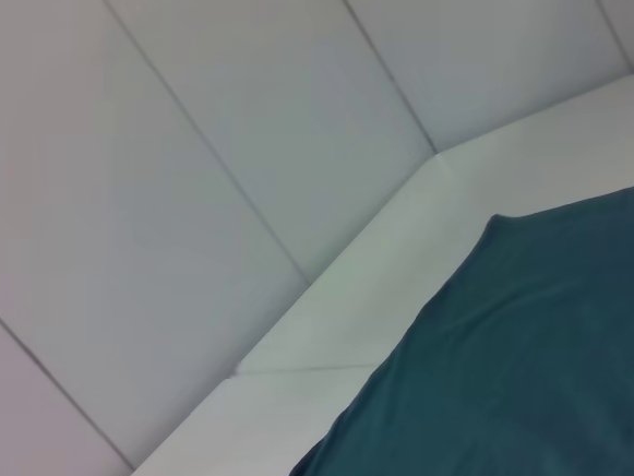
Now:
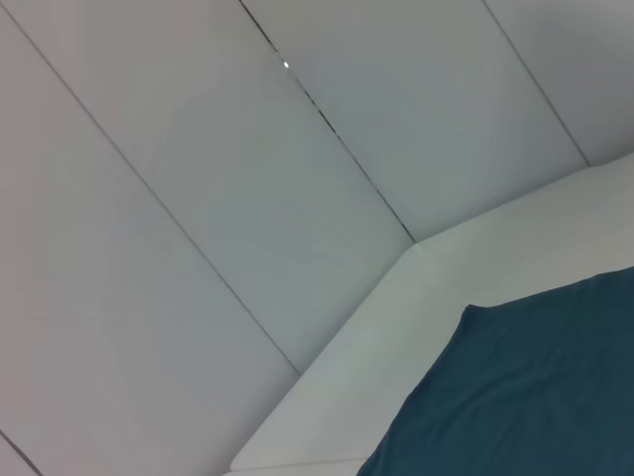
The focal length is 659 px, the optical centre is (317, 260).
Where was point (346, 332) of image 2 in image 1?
[359, 242]
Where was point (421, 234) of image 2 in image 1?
[444, 142]
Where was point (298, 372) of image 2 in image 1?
[307, 282]
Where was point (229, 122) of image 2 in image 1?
[245, 11]
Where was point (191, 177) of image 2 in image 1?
[202, 69]
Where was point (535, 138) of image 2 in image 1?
[577, 39]
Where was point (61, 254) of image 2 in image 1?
[64, 144]
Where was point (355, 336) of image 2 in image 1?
[368, 246]
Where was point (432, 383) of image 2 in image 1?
[451, 293]
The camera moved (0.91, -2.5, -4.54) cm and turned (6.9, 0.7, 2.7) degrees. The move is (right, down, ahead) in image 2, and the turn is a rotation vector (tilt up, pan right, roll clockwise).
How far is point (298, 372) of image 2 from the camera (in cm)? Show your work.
In image 1: (307, 282)
Lens distortion: small
Corrected for the turn = (307, 282) rotated by (-6.9, -0.7, -2.7) degrees = (302, 363)
Shift in y = 363 - 372 = -9 px, too small to triangulate
Depth by eye ≈ 120.6 cm
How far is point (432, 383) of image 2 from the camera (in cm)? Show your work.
In image 1: (451, 293)
Lens distortion: small
Corrected for the turn = (451, 293) rotated by (-6.9, -0.7, -2.7) degrees = (448, 367)
Shift in x = 448 - 432 = 16 px
Pixels from centre = 448 - 317 = 131 px
Depth = (focal length · move right - pixels from centre · move ahead) / shift = (659 · 0.91 - 131 · (-4.54)) / 16 = (599.69 - (-594.74)) / 16 = 1194.43 / 16 = 74.7 cm
